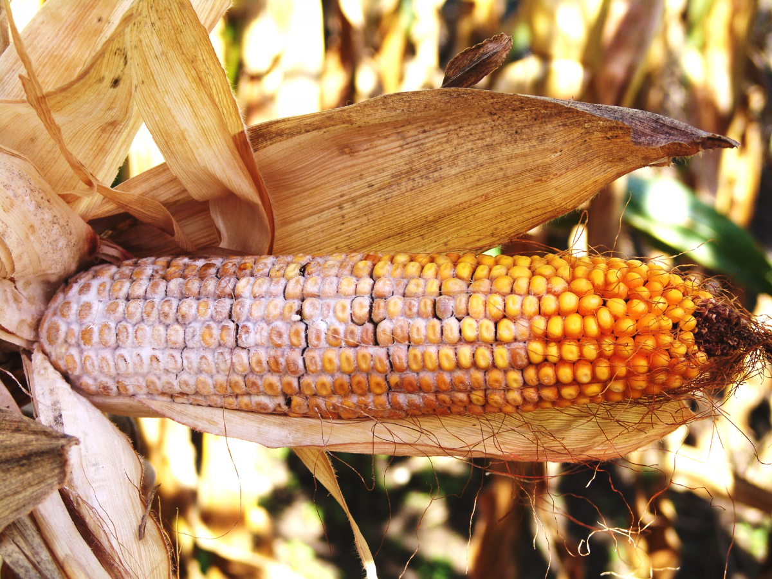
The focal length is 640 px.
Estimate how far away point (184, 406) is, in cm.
18.4
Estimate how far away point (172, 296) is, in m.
0.182
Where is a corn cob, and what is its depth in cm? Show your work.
Pixel: (381, 334)
Endpoints: (40, 334), (753, 345)
Span in pixels = √((753 - 40)² + (345 - 334)²) = 713 px
Actual span ≈ 19.5 cm
Distance from the camera = focal length × actual span / span in pixels = 640 × 19.5 / 713 = 17.5 cm
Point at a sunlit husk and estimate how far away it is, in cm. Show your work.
Pixel: (462, 186)
Endpoints: (96, 213), (726, 139)
Span in pixels = √((726 - 96)² + (213 - 139)²) = 634 px
Actual span ≈ 18.9 cm
Distance from the camera = focal length × actual span / span in pixels = 640 × 18.9 / 634 = 19.1 cm
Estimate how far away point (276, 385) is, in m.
0.178
